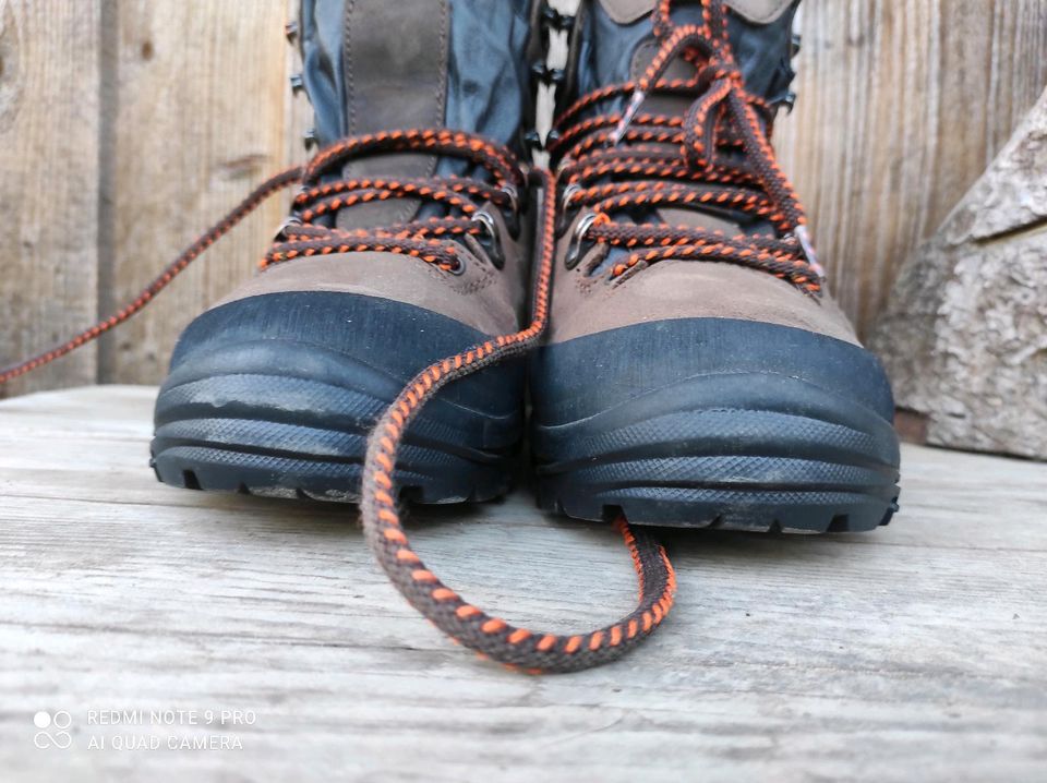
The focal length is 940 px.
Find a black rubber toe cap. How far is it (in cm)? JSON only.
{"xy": [329, 399], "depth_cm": 28.4}
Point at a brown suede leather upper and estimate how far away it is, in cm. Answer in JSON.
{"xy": [413, 282], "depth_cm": 32.6}
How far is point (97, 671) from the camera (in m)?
0.215
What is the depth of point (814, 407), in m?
0.286
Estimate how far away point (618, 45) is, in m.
0.409
